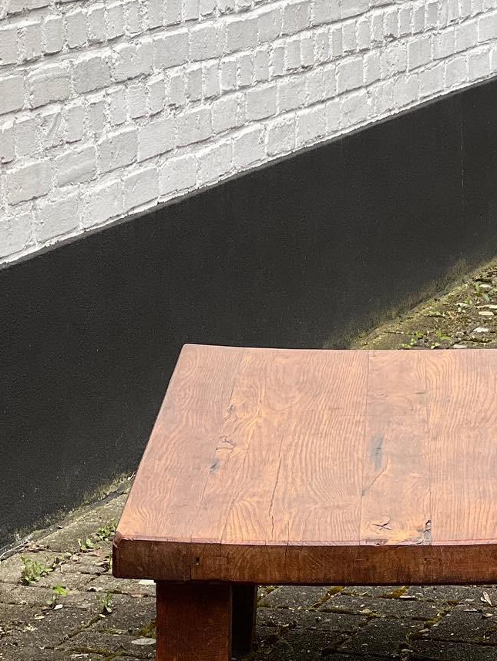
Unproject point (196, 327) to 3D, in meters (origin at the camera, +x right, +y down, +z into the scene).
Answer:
(-0.15, -0.01, 6.13)

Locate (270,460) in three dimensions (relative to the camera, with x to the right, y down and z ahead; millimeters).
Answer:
(43, 256, 4036)

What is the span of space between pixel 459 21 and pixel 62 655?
3.81m

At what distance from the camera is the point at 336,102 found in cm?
690

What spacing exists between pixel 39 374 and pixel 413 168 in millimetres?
2461

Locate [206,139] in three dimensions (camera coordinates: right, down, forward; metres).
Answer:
(-0.12, -0.57, 6.14)

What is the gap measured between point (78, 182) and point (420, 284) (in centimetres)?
232

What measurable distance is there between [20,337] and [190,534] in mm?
1780

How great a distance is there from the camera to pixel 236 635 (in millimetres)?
4688

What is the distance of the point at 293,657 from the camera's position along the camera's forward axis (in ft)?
15.4

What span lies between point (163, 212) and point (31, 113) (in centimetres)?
70

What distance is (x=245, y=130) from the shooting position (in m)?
6.35

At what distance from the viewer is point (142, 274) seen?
5.84 metres

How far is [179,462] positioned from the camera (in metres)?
4.04

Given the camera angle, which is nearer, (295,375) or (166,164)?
(295,375)

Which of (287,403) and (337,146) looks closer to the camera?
(287,403)

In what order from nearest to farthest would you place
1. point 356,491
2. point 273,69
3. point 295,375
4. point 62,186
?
point 356,491, point 295,375, point 62,186, point 273,69

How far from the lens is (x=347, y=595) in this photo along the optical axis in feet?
16.6

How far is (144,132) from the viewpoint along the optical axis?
5829mm

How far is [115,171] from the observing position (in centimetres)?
571

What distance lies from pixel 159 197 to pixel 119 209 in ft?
0.69

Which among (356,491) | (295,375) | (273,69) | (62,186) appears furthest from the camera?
(273,69)

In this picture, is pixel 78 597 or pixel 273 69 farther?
pixel 273 69
